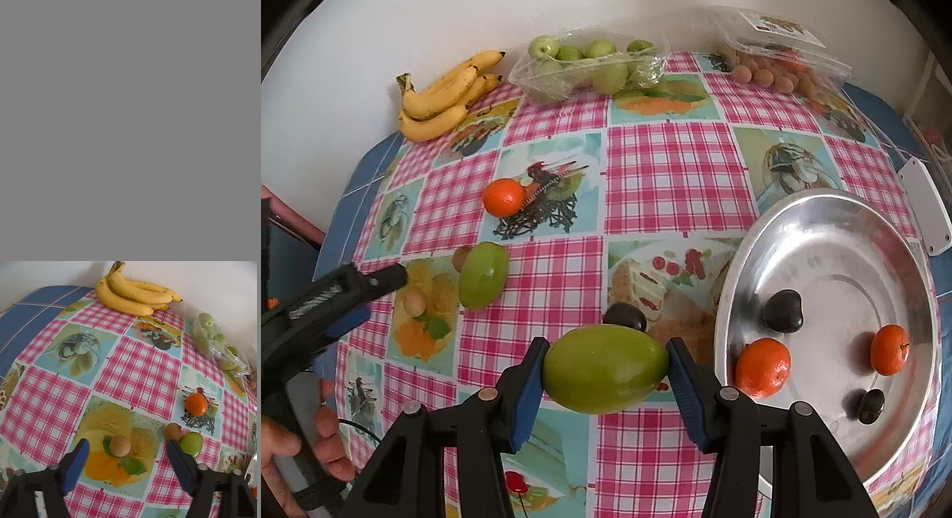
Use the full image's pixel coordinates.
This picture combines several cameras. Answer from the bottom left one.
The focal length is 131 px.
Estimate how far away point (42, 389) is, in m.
0.164
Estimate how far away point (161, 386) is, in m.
0.203
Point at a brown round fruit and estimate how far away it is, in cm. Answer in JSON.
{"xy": [173, 431], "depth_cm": 16.2}
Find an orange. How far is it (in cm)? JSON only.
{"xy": [196, 403], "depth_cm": 17.6}
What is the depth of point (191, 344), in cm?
26.4
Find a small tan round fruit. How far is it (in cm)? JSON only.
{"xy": [120, 445], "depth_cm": 14.4}
